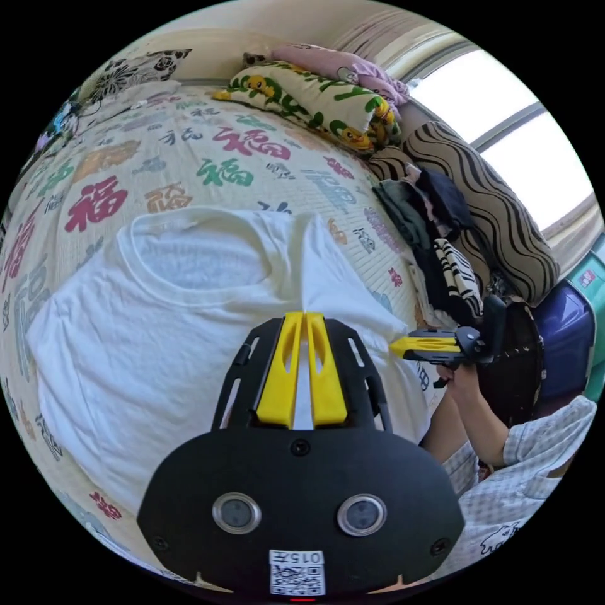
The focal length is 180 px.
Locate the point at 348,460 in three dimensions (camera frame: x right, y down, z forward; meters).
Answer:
(0.013, 0.046, 0.041)

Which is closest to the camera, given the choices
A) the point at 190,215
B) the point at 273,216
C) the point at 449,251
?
the point at 190,215

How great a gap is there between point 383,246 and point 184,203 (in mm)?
492

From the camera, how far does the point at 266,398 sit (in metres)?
0.066

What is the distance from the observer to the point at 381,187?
627 mm

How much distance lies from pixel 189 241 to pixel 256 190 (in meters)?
0.182

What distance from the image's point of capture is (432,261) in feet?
1.457

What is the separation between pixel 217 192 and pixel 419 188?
726 millimetres

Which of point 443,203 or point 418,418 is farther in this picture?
point 443,203

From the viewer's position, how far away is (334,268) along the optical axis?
32.5 cm

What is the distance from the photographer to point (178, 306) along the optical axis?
181mm

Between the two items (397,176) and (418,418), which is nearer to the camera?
(418,418)

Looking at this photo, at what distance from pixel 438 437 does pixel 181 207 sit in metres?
0.814

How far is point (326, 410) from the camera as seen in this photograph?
2.44 inches

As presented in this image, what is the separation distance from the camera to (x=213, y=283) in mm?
213

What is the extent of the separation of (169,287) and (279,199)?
0.270 m

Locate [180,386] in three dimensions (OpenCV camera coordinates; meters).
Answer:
(-0.142, 0.088, 0.157)

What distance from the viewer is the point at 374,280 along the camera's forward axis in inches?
15.20

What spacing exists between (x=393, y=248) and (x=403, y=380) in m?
0.387

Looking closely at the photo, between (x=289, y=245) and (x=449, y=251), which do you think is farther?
(x=449, y=251)

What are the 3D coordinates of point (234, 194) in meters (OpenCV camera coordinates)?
(-0.135, -0.211, 0.272)

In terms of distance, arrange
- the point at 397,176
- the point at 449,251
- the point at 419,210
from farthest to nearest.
the point at 397,176
the point at 419,210
the point at 449,251

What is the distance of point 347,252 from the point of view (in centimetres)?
36.8
